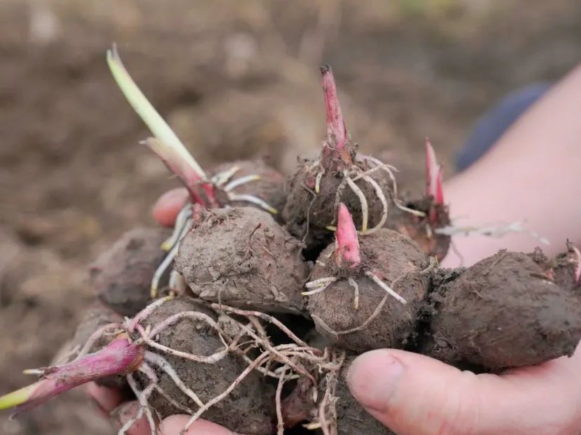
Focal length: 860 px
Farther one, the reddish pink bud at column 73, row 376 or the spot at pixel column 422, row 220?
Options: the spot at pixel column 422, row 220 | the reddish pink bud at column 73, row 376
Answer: the spot at pixel column 422, row 220
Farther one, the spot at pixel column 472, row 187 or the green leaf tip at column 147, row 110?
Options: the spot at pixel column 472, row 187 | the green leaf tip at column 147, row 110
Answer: the spot at pixel column 472, row 187
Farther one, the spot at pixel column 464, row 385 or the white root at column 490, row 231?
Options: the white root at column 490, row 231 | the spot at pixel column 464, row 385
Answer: the white root at column 490, row 231
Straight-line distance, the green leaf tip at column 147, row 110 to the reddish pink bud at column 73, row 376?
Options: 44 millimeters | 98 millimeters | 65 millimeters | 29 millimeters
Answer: 98 millimeters
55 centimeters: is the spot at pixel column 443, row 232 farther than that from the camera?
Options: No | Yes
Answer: No
